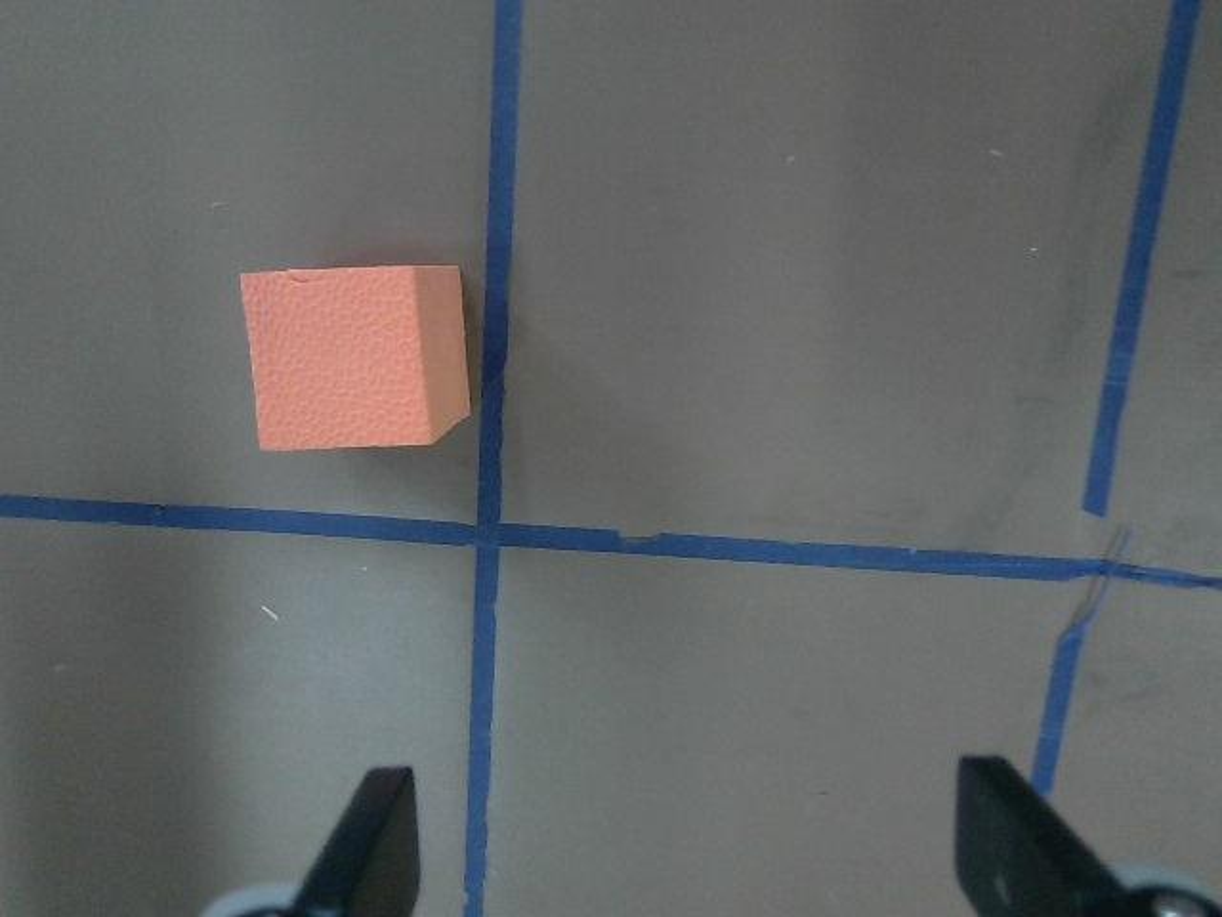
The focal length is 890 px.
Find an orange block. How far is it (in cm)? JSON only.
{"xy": [358, 348], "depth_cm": 29.1}
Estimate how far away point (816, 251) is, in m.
0.337
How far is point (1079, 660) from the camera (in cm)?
36.8
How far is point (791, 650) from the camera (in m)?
0.372
